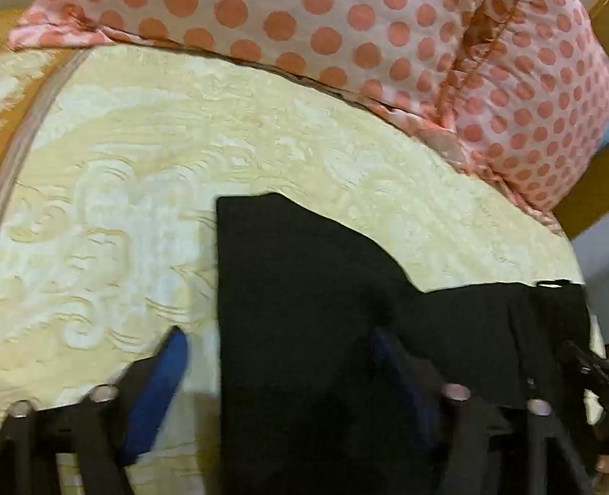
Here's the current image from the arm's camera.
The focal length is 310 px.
Operator: Camera distance of the black pants located at 313,326 (cm)?
Robot: 12.1cm
Operator: i need the depth for the bed located at 120,204
I need it in cm.
Robot: 13.3cm
Operator: how far away is the spot at 279,22 from the camera in this shot
I need it in cm.
Robot: 22.3cm
Operator: If you measured straight from the black pants located at 313,326 to the bed located at 120,204 with a ruler, what would you get (cm)?
Robot: 10.7cm
Operator: What distance separates the spot at 52,350 from the camera (cm)?
Robot: 8.7cm
Operator: The spot at 366,458 is how far from the camera (cm)?
Robot: 9.9cm
Operator: Is it the spot at 499,113 or the spot at 198,254 that's farther from the camera?
Robot: the spot at 499,113
Operator: how far apart the spot at 241,218 and the spot at 277,203
I need it in cm.
Robot: 1.9cm
